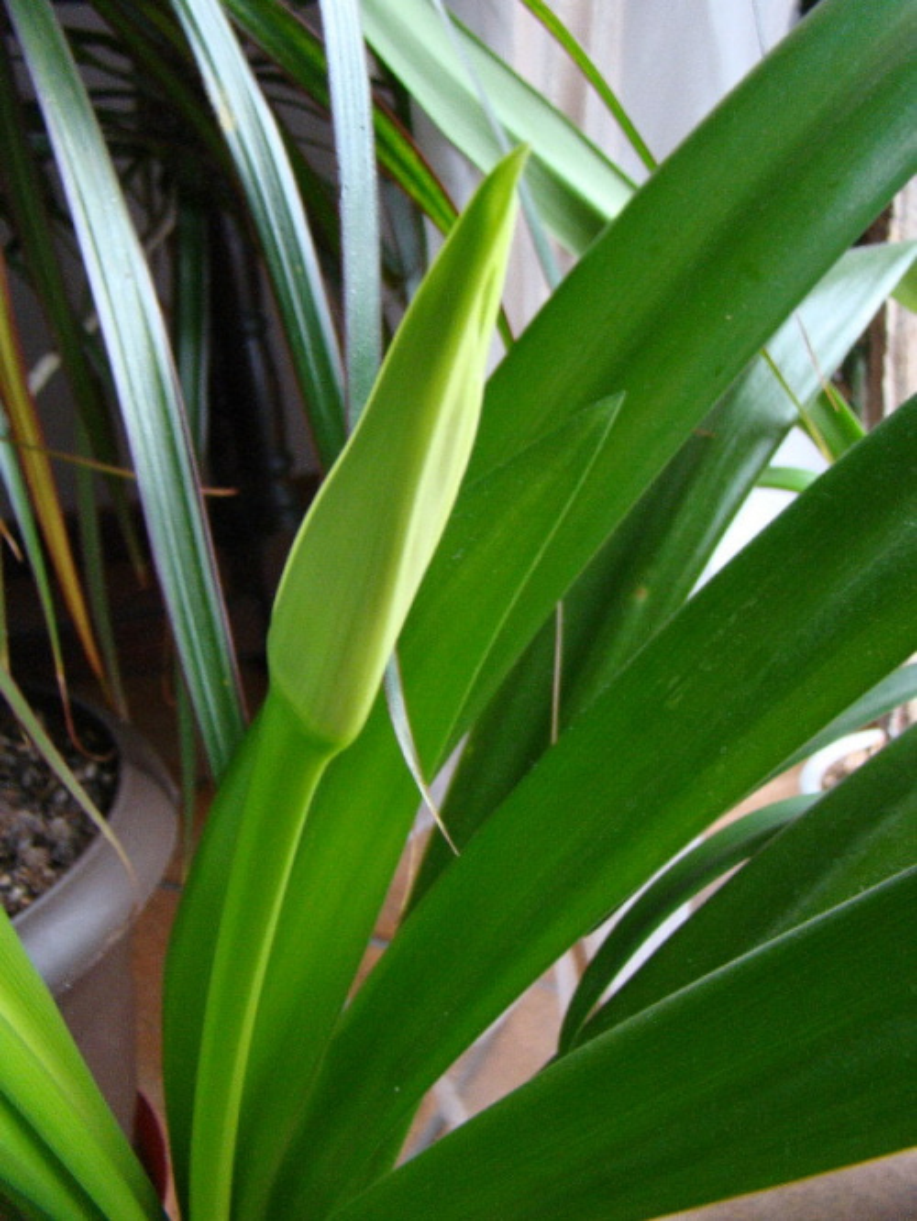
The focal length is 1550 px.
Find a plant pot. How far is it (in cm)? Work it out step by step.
Location: (107, 921)
Opposite edges: (125, 1130), (129, 726)
Apparent span = sqrt((129 - 125)^2 + (1130 - 726)^2) = 404 px
Real span: about 15.0 cm
Distance = focal length * real span / apparent span = 1550 * 15.0 / 404 = 57.5 cm
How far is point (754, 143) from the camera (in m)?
0.413
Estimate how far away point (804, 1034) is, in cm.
34.4
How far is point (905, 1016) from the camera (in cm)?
33.5
